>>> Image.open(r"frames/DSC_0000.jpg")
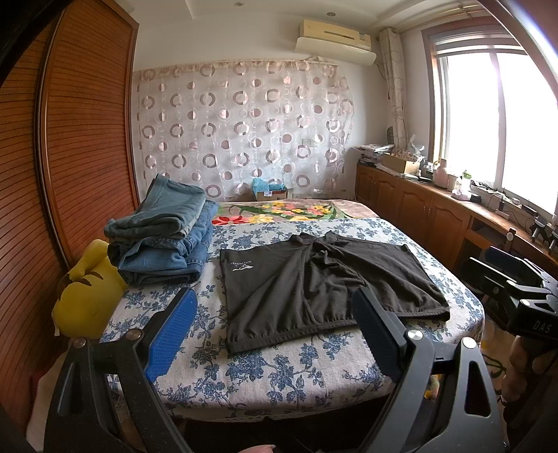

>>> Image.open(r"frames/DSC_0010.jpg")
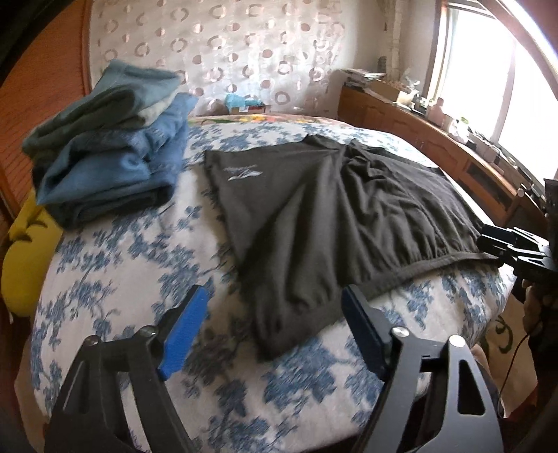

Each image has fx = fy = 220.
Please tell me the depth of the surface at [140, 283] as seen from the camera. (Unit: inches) 5.1 in from the camera.
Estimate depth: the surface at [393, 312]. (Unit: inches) Looks like 5.2 in.
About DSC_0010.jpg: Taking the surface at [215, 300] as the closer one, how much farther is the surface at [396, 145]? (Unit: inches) I'd say 10.1 in.
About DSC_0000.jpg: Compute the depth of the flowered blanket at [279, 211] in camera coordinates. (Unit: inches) 51.1 in or so.
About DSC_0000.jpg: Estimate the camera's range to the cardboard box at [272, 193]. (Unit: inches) Approximately 74.2 in.
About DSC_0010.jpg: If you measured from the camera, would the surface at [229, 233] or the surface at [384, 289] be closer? Should be the surface at [384, 289].
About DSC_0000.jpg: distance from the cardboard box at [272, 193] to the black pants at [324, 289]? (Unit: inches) They're about 64.4 in apart.
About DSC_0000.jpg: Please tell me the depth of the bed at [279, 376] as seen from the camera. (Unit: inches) 7.8 in, roughly.
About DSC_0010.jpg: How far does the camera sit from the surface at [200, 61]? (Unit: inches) It's roughly 46.7 in from the lens.
